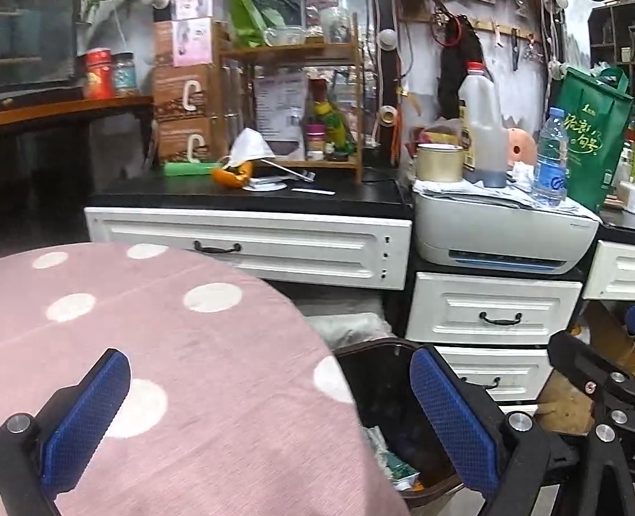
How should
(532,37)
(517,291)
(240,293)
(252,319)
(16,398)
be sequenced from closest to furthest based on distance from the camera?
(16,398) → (252,319) → (240,293) → (517,291) → (532,37)

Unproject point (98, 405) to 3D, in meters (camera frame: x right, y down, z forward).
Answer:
(-0.062, 0.044, 0.081)

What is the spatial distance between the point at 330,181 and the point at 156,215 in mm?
409

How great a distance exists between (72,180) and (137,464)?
4.366ft

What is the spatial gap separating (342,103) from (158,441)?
3.049 ft

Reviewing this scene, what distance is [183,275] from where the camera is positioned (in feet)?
1.50

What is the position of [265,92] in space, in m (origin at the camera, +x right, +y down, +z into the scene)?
(-0.125, -0.432, 0.832)

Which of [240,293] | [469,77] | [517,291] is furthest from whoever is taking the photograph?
[517,291]

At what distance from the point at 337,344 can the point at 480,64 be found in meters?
0.68

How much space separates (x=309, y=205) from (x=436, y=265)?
0.29 metres

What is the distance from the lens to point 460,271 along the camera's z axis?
0.70m

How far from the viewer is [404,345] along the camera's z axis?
23.38 inches

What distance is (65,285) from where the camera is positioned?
40.5 cm

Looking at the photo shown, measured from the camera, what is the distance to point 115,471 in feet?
0.59

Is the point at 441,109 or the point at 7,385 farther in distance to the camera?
the point at 441,109

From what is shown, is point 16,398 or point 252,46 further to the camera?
point 252,46

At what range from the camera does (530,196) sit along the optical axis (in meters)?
0.61

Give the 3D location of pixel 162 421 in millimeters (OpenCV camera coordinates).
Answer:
(-116, 128, 231)

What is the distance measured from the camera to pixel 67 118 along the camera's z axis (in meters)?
0.74

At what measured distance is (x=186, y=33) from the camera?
79.3cm

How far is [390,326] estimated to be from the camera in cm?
76.2

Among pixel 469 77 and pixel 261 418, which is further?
pixel 469 77

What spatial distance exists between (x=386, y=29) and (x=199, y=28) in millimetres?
518
